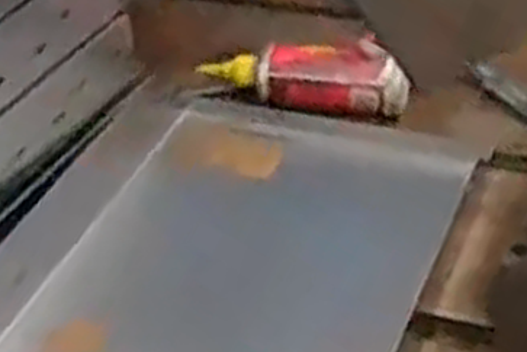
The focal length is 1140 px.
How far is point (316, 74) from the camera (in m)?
0.705
